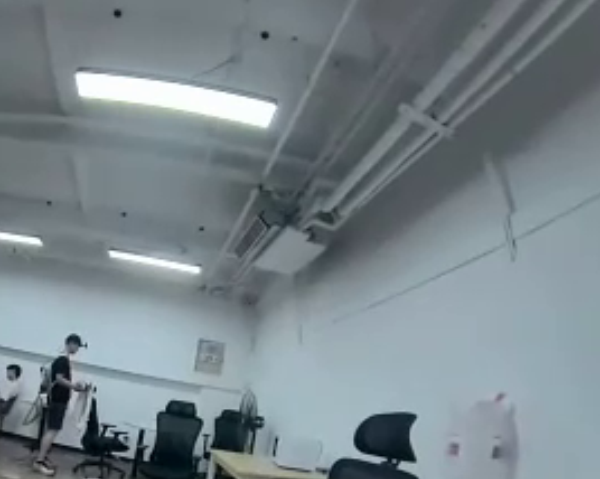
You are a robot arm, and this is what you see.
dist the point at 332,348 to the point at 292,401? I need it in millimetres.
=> Just about 870mm.
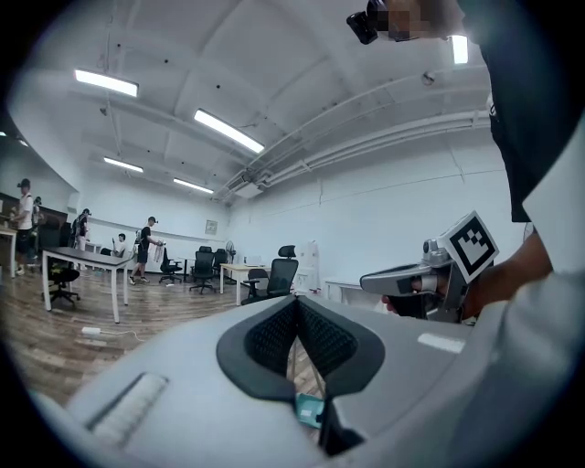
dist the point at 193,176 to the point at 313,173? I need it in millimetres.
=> Just about 3385mm.
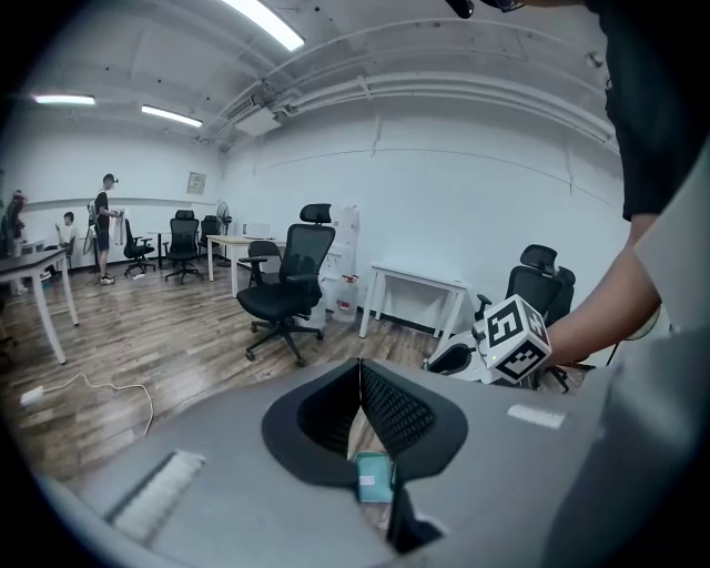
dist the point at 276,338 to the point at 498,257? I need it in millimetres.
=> Just about 2326mm.
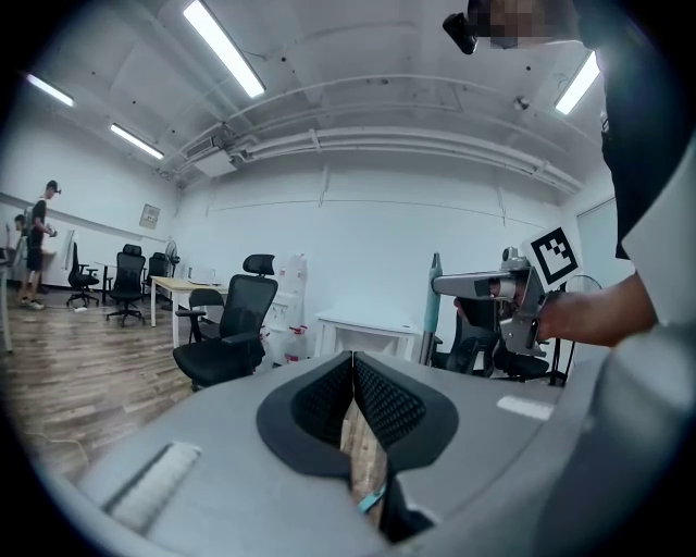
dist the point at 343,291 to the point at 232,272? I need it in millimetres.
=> Just about 1788mm.
